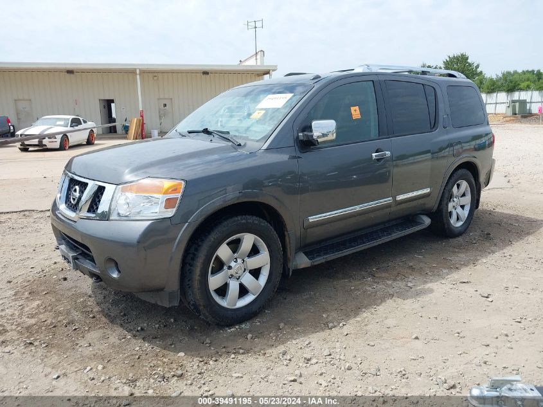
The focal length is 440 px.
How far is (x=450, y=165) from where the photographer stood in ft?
16.6

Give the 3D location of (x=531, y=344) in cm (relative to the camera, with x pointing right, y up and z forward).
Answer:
(180, -98, 307)

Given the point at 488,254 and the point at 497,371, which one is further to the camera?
the point at 488,254

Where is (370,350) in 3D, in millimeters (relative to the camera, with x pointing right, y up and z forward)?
(680, -1012, 3045)

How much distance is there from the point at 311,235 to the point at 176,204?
1.31 meters

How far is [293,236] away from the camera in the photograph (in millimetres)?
3648

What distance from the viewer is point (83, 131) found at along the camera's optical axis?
2027cm

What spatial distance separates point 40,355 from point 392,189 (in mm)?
3315

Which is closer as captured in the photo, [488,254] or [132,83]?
[488,254]

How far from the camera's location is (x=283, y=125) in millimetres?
3666

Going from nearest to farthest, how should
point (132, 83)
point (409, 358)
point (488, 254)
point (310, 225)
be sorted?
point (409, 358) → point (310, 225) → point (488, 254) → point (132, 83)

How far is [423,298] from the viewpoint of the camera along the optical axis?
384 cm

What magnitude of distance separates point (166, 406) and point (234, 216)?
1.36 m

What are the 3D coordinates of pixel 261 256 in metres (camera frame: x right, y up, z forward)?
(-0.08, -0.41, 3.41)

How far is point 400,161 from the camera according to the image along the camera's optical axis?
14.5ft

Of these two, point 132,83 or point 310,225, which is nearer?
point 310,225

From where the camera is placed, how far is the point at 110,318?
3.54 m

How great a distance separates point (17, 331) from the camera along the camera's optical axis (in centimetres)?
335

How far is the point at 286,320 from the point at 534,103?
4696 cm

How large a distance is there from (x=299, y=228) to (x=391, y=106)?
1741 mm

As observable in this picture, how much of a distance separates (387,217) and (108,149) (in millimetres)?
2764

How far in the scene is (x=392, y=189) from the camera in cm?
438

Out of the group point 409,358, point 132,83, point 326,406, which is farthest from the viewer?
point 132,83
